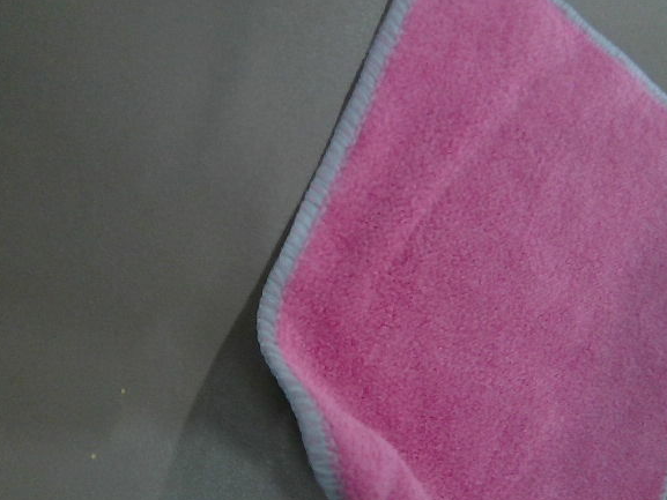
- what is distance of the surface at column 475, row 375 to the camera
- Approx. 8.3 inches.
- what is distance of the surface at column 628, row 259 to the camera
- Approx. 9.7 inches.
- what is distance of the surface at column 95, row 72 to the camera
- Approx. 5.7 inches.
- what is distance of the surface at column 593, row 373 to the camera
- Approx. 9.6 inches.
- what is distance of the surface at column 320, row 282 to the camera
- Approx. 7.0 inches.
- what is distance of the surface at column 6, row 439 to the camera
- Approx. 5.7 inches.
